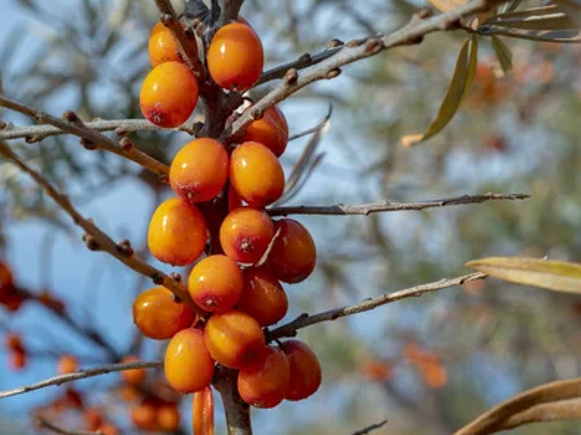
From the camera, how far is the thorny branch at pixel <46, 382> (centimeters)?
around 15.9 cm
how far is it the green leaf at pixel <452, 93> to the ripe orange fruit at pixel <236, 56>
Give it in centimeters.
around 3.7 cm
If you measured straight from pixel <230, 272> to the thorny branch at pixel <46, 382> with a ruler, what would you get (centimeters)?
around 3.0 cm
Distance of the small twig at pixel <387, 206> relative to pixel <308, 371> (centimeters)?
around 2.9 cm
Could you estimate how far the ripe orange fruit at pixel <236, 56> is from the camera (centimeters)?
around 15.9 cm
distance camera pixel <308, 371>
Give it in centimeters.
around 17.1 cm
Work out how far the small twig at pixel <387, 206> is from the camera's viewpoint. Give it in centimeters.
around 15.7 cm
